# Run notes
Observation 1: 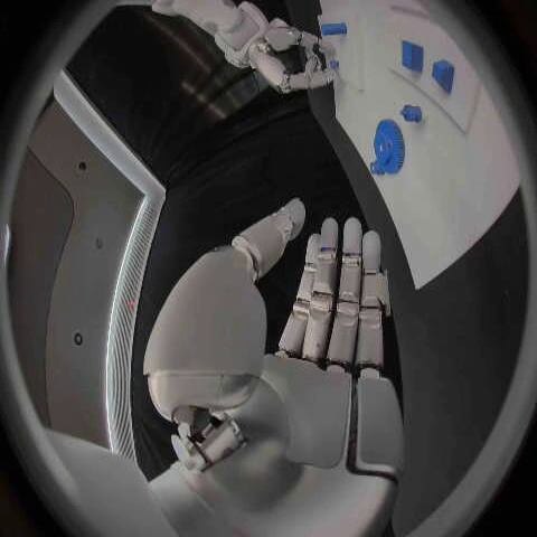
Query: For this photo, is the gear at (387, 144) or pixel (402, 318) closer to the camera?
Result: gear at (387, 144)
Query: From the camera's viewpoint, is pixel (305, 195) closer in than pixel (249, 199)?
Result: Yes.
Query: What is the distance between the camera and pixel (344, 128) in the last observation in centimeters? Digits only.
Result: 26.5
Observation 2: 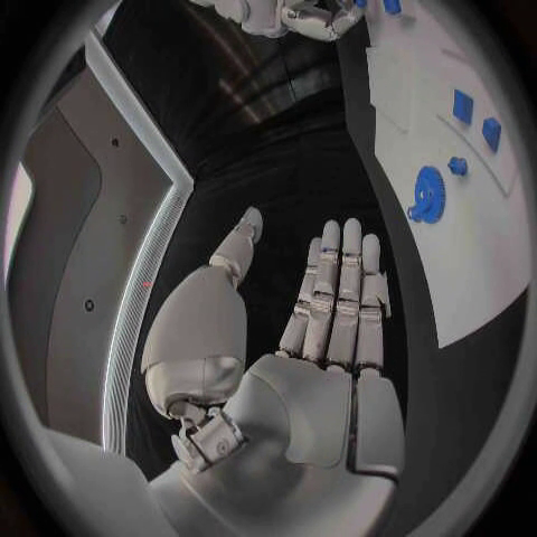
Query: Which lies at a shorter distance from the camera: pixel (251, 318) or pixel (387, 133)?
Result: pixel (387, 133)
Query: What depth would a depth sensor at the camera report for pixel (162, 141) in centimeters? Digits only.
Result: 118.4
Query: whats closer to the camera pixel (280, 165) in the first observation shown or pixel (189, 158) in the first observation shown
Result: pixel (280, 165) in the first observation shown
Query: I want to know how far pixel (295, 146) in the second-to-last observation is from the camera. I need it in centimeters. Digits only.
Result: 84.7
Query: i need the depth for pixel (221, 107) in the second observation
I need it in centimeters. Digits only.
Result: 101.9
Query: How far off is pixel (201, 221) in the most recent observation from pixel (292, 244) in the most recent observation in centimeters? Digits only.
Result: 84.3
